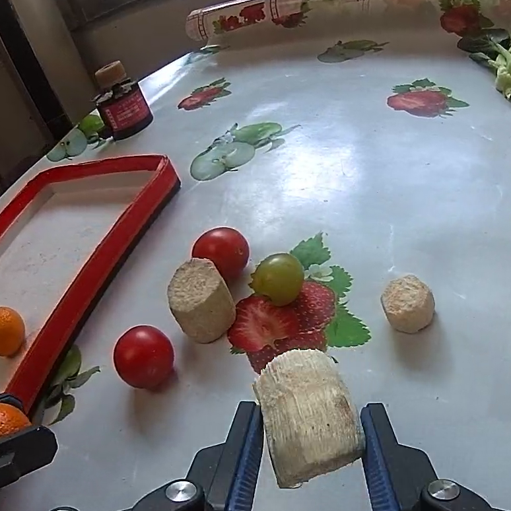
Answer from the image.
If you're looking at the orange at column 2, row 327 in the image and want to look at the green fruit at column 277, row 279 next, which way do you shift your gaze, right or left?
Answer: right
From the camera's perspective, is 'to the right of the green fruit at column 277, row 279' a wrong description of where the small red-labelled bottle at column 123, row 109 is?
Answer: yes
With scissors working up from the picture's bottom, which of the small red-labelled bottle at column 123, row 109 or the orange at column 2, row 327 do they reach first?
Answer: the orange
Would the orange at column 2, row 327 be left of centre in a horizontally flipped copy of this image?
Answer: no
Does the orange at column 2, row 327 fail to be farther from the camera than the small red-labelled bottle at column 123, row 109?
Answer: yes
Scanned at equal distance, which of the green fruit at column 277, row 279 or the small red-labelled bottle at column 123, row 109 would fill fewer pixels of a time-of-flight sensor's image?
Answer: the green fruit
